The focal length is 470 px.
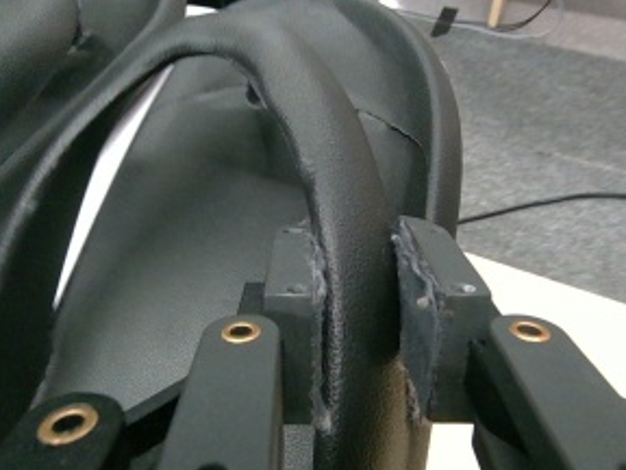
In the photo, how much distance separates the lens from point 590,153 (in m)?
1.13

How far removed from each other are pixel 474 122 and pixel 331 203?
123.6 centimetres

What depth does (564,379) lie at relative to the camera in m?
0.06

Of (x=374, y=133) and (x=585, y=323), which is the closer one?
(x=374, y=133)

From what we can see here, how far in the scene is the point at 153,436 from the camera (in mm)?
66

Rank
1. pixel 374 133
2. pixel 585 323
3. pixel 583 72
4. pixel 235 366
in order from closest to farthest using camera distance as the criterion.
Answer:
pixel 235 366 < pixel 374 133 < pixel 585 323 < pixel 583 72

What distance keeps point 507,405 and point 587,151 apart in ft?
4.16

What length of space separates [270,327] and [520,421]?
0.119 ft

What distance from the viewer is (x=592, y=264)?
3.247 feet

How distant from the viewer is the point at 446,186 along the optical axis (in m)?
0.14

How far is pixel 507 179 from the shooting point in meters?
1.12

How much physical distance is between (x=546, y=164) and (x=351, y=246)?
119.2 cm

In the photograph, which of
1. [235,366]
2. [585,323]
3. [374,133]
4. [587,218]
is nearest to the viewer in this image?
[235,366]

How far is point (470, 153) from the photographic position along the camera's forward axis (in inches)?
46.11

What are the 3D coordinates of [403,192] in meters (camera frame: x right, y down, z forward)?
(0.029, -0.014, 0.153)

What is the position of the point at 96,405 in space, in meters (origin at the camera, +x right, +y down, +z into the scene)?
(-0.028, 0.022, 0.061)

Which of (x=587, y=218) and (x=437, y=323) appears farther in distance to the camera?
(x=587, y=218)

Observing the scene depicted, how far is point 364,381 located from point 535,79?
1397 millimetres

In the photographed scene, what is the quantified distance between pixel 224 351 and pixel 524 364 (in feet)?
0.14

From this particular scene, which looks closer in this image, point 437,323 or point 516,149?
point 437,323

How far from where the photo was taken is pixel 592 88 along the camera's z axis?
4.026 ft

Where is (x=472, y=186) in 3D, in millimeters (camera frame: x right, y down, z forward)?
(382, -117, 1122)

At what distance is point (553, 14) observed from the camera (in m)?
1.39
